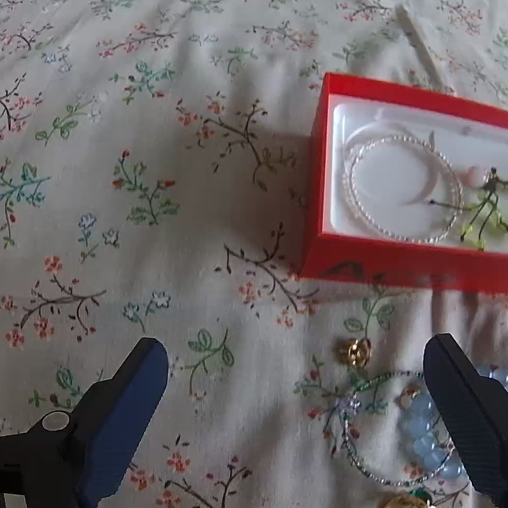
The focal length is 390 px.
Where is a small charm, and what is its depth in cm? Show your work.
Pixel: (354, 353)
Edges: (338, 352), (371, 352)
Size in pixels = 371 - 338 = 33 px
True size ≈ 1.7 cm
Depth = focal length * true size / size in pixels = 390 * 1.7 / 33 = 20.1 cm
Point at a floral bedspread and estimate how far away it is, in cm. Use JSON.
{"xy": [97, 111], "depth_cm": 21.3}
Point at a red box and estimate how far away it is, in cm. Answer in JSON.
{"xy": [330, 255], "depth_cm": 16.9}
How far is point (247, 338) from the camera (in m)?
0.179
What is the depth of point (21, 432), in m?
0.133
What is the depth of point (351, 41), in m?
0.293
